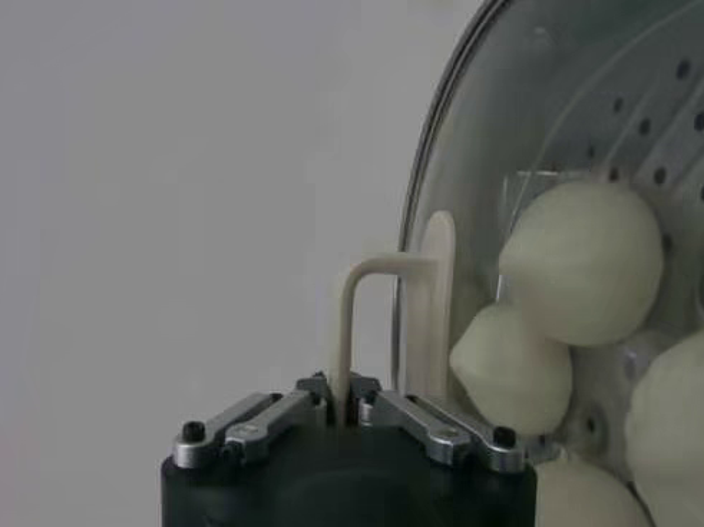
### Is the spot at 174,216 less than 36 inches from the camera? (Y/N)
Y

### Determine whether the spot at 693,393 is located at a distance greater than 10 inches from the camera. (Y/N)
N

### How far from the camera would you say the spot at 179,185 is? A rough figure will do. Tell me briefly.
Roughly 19 inches.

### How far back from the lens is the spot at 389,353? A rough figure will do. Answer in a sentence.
The camera is 21 inches from the spot at 389,353.

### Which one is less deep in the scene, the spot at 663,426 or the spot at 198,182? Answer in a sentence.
The closer one is the spot at 663,426.

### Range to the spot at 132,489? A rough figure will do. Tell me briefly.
Depth: 20 inches.

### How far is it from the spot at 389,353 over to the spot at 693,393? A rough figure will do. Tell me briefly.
Close to 16 inches.

